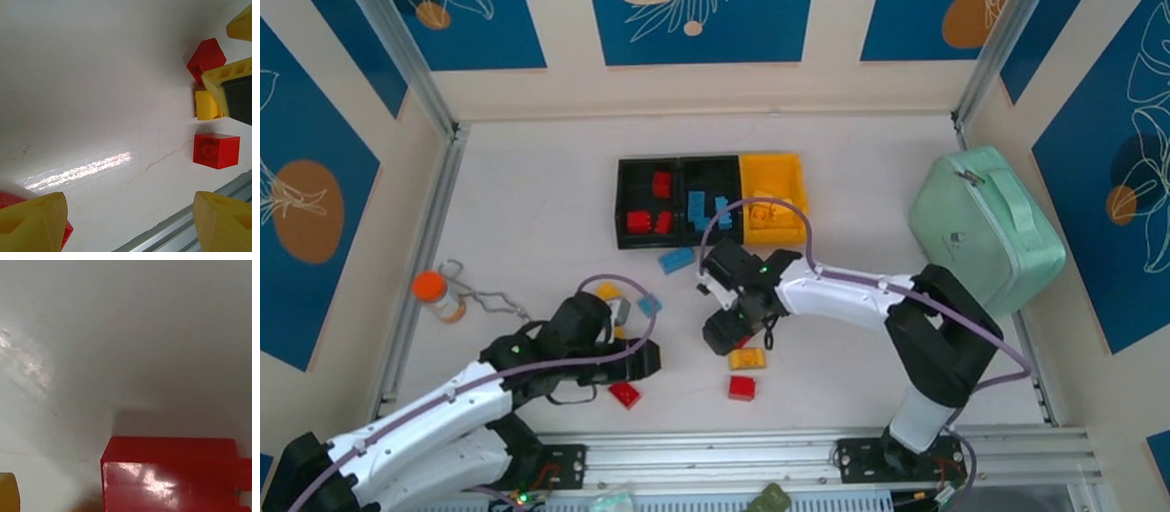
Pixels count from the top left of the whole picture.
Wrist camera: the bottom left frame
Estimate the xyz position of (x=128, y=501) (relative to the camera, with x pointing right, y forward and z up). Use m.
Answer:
(0.001, 0.108, -0.032)

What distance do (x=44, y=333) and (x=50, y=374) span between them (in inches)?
0.50

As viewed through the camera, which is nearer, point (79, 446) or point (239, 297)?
point (239, 297)

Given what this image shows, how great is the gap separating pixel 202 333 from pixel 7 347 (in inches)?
2.35

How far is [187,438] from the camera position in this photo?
0.379 feet

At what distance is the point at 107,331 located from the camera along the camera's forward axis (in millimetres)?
110

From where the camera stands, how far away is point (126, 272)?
104 mm

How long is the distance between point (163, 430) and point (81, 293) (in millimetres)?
48

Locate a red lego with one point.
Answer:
[174,509]

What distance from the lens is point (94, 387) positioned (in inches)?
4.57

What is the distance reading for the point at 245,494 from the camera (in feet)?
0.389

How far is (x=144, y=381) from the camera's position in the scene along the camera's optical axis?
113 millimetres

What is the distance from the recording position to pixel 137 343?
0.110 metres

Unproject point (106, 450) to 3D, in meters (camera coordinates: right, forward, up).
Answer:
(-0.006, 0.111, -0.019)

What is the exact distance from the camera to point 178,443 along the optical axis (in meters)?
0.112

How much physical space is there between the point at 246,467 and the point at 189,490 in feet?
0.056
